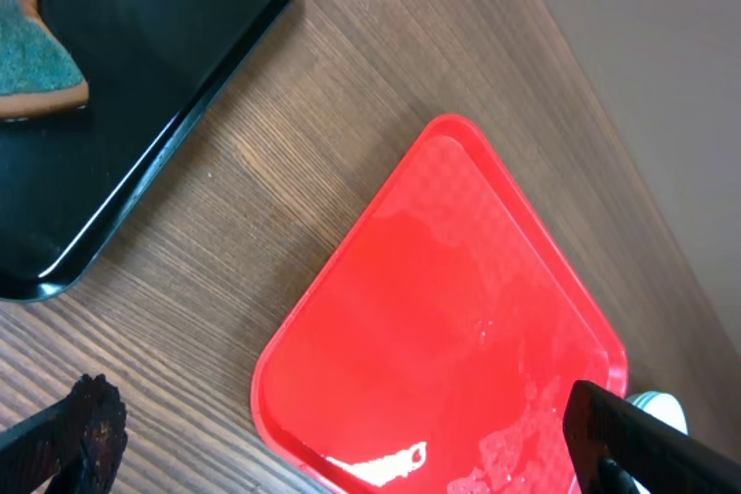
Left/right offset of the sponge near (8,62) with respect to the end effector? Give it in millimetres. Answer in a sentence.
Taken left-right from the claw, the sponge near (8,62) is located 146 mm to the left.
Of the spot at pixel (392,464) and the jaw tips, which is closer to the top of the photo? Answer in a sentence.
The jaw tips are nearer the top of the photo than the spot at pixel (392,464).
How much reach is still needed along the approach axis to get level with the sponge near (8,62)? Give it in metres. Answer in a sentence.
Projected onto the approach axis, the distance from the fingertips to the sponge near (8,62) comes to 0.137 m.
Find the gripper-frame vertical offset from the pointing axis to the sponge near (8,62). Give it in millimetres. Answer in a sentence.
The up/down move of the end effector in its own frame that lines it up with the sponge near (8,62) is 61 mm up.
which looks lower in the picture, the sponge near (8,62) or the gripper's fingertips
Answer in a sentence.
The gripper's fingertips are lower in the picture.
